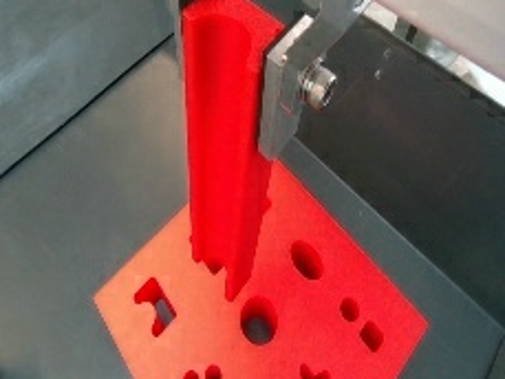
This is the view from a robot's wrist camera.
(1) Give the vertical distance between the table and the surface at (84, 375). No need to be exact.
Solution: 0 mm
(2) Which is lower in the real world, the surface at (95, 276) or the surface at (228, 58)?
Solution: the surface at (95, 276)
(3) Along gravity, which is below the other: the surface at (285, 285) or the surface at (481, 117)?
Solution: the surface at (285, 285)
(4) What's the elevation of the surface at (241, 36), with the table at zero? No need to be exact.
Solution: 292 mm
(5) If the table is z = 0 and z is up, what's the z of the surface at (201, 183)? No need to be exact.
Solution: 228 mm
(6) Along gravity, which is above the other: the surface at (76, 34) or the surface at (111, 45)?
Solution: the surface at (76, 34)
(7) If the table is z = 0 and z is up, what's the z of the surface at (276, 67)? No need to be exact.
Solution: 298 mm
